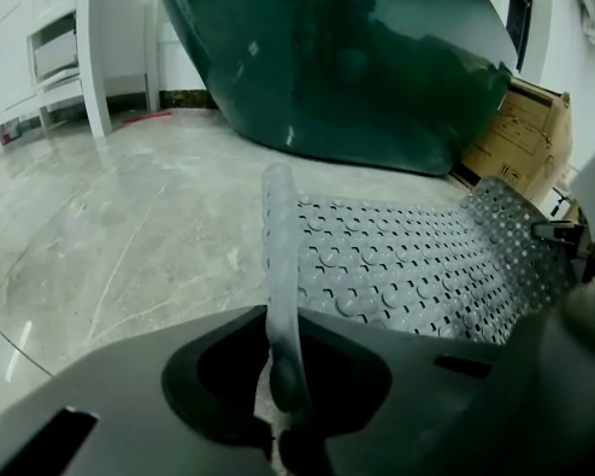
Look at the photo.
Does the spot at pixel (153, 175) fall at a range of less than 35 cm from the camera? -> Yes
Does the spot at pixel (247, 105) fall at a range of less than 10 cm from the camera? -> No
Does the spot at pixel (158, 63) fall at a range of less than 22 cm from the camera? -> No
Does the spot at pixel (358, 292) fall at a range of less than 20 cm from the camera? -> Yes
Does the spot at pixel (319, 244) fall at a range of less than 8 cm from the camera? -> No
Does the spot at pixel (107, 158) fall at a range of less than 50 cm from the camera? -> Yes
